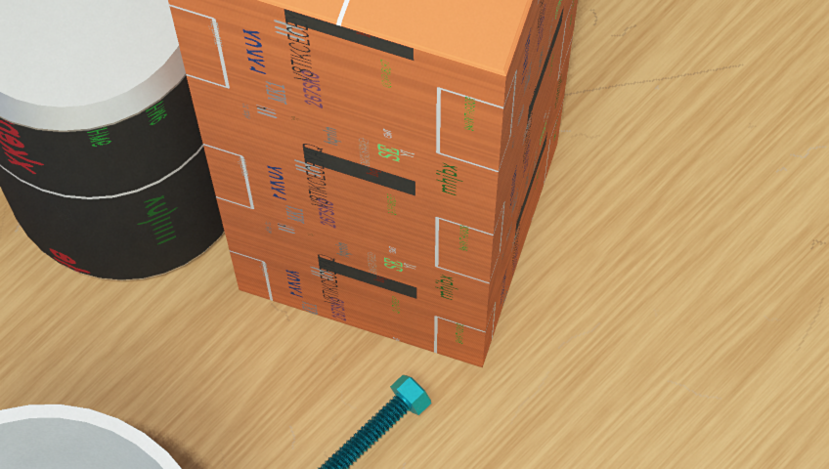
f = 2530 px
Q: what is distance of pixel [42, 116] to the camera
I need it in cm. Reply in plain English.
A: Looks like 55.9 cm.
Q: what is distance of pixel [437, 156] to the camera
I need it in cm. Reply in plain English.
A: Looks like 52.0 cm.
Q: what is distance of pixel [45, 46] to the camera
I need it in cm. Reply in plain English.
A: Looks like 56.2 cm.
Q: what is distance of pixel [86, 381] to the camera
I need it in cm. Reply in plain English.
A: Looks like 66.4 cm.
